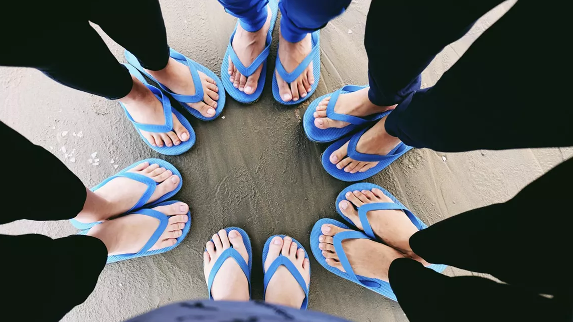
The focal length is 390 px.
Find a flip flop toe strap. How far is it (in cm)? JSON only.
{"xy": [223, 260], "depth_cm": 81.8}
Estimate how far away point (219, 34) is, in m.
0.91
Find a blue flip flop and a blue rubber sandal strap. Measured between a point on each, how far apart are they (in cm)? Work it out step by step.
Blue flip flop: at (254, 63), depth ≈ 84.7 cm
Blue rubber sandal strap: at (382, 207), depth ≈ 83.5 cm
Gap in the image plane ≈ 41.6 cm
Depth gap = 84.7 - 83.5 = 1.2 cm
Straight-line distance = √(gap in the image plane² + depth gap²) = √(41.6² + 1.2²) = 41.6 cm
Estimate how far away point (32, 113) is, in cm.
90.2
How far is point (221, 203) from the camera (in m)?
0.88
